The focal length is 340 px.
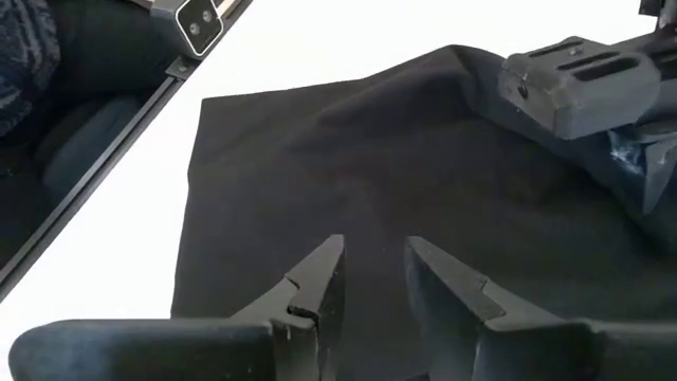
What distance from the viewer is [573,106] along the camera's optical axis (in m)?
0.132

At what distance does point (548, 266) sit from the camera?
19.3 centimetres

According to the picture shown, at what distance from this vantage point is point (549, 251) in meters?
0.196

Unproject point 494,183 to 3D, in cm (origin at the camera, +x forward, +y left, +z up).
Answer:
(21.6, -9.8, 0.5)

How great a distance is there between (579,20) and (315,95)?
0.901 ft

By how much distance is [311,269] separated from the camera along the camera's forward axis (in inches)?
3.10

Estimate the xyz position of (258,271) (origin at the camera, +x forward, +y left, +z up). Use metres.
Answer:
(0.217, 0.051, -0.050)

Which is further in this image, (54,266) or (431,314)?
(54,266)

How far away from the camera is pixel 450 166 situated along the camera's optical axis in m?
0.225

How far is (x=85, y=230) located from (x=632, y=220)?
360mm

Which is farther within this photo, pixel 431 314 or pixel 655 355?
pixel 431 314

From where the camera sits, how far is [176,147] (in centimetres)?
28.1

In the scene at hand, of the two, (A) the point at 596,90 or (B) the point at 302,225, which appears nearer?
(A) the point at 596,90

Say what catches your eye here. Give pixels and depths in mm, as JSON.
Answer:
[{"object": "black cloth", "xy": [318, 159], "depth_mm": 241}]

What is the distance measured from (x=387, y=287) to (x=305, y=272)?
0.131 metres

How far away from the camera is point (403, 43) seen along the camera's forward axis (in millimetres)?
330

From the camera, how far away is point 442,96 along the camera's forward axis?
234 millimetres
